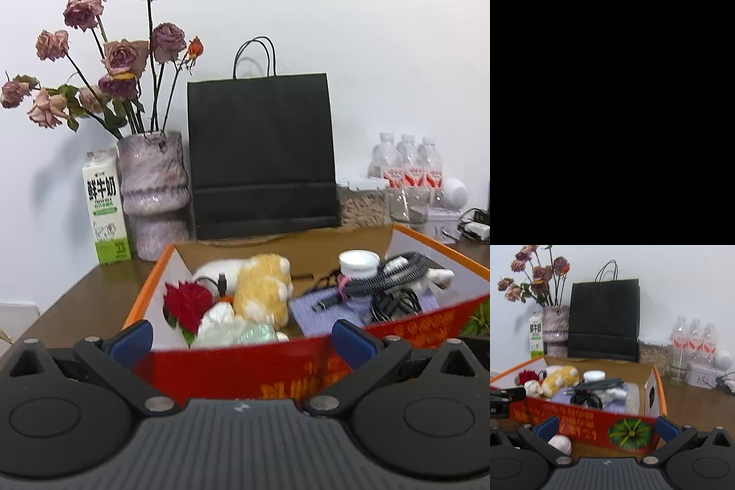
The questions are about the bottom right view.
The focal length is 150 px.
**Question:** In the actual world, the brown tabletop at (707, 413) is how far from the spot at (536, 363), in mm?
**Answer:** Around 469 millimeters.

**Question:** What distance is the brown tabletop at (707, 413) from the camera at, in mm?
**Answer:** It's 286 millimeters away.

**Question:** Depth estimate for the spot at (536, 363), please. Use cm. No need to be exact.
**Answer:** It's about 38 centimeters away.

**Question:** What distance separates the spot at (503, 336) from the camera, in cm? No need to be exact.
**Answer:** Depth: 79 centimeters.

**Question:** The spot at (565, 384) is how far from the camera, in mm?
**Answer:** Its depth is about 321 millimeters.

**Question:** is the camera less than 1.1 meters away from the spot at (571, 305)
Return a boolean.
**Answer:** True

